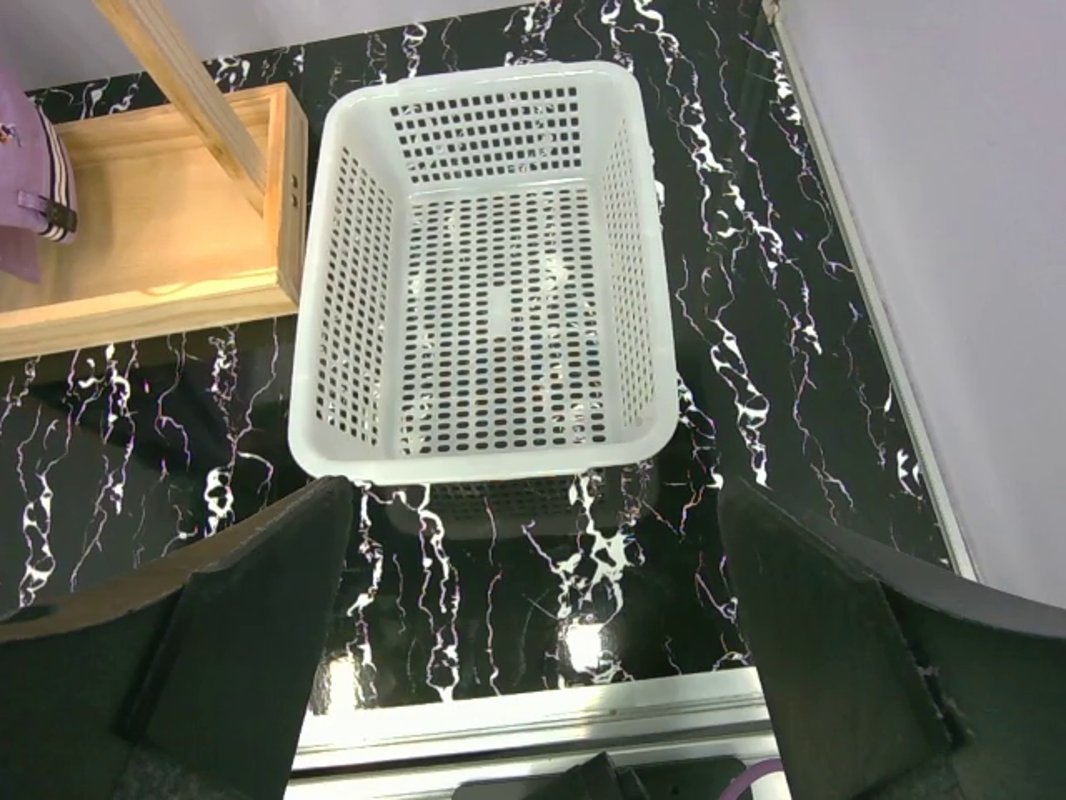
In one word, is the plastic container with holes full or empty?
empty
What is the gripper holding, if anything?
nothing
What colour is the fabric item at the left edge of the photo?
light purple
Tell me the width of the white basket @ (327, 300) in the real world.
10.5 inches
